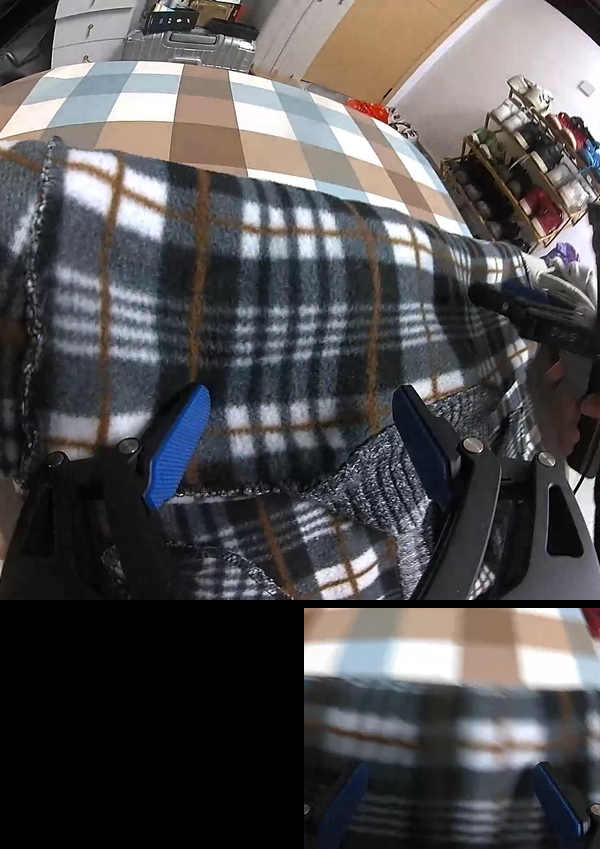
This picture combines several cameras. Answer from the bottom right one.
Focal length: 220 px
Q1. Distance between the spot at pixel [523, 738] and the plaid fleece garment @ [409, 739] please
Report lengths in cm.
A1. 7.4cm

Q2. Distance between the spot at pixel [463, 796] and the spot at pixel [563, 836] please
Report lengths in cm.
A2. 6.9cm

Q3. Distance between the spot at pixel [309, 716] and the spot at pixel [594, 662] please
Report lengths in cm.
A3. 28.0cm

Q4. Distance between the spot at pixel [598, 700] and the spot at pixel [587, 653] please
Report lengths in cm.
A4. 10.6cm

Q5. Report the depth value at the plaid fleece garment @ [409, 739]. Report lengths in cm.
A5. 14.2cm

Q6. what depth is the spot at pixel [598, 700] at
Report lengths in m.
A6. 0.133m

